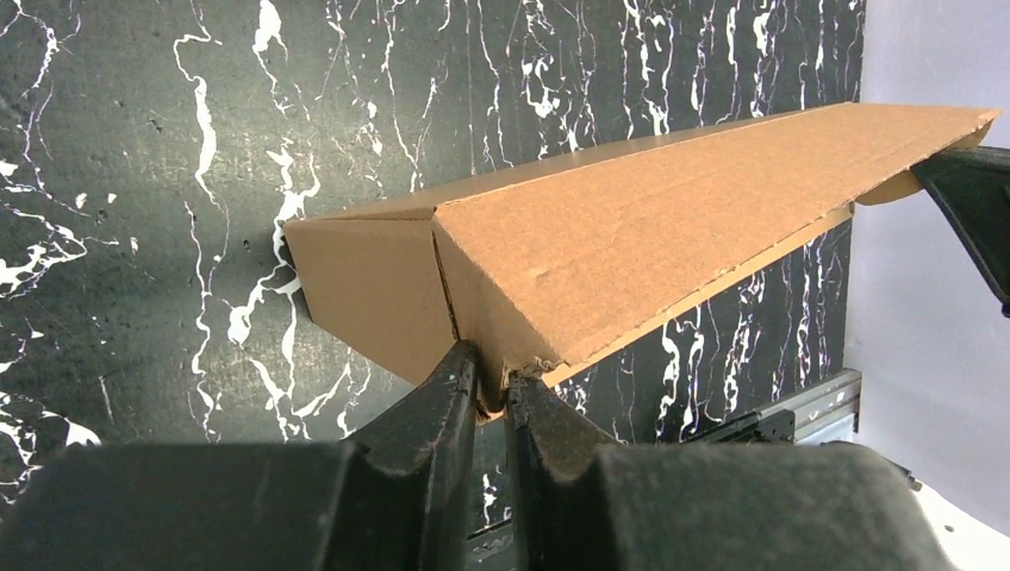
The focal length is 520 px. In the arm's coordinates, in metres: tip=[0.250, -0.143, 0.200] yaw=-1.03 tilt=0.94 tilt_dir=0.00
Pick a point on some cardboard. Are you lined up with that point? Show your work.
Cardboard: pixel (541, 258)
Going straight down, the gripper lands at: (338, 300)
Offset right in the image ≈ 0.000 m
Offset up in the image ≈ 0.028 m
Image right, in the arm's axes = (cos(yaw), sin(yaw)) = (cos(-1.03), sin(-1.03)) = (0.515, -0.857)
Image up, in the arm's axes = (-sin(yaw), cos(yaw)) = (0.857, 0.515)
Move = offset right × image right + offset up × image up = 0.000 × (0.515, -0.857) + 0.028 × (0.857, 0.515) = (0.024, 0.014) m
Target = tip + move = (0.250, -0.143) + (0.024, 0.014) = (0.274, -0.129) m
Distance to move = √(0.024² + 0.014²) = 0.028 m
Lined up (within 0.02 m)? 0.028 ≥ 0.02, so no
